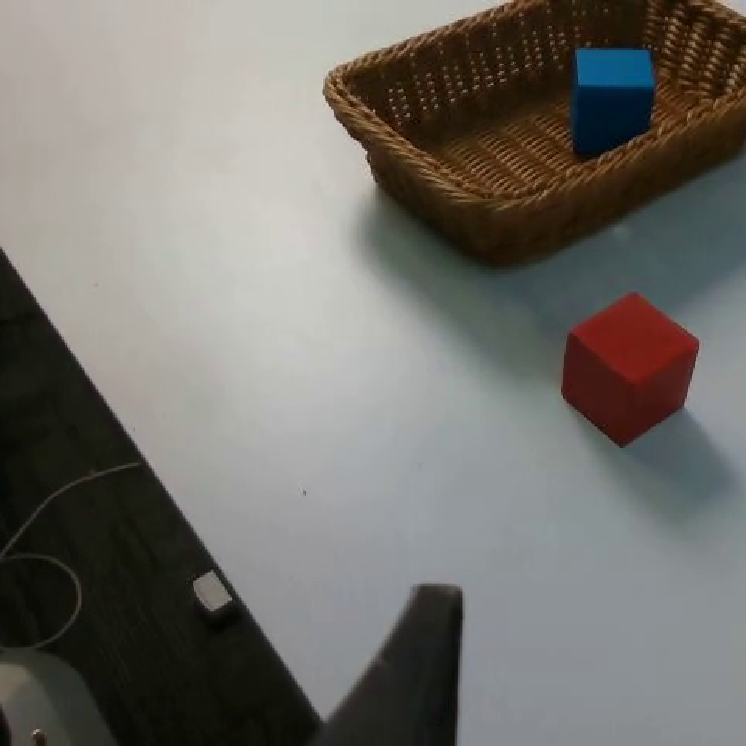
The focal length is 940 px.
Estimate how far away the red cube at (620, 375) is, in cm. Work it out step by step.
Physical span ≈ 6.7 cm
Edges: (586, 417), (668, 318)
Span in pixels = √((668 - 586)² + (417 - 318)²) = 129 px
Depth = focal length · physical span / span in pixels = 940 · 6.7 / 129 = 48.8 cm
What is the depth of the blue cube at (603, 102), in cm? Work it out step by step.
Physical span ≈ 5.3 cm
Edges: (572, 102), (653, 102)
Span in pixels = 653 - 572 = 81 px
Depth = focal length · physical span / span in pixels = 940 · 5.3 / 81 = 61.5 cm
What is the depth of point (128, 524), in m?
1.354
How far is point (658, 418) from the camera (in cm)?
50.2
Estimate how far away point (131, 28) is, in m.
0.789
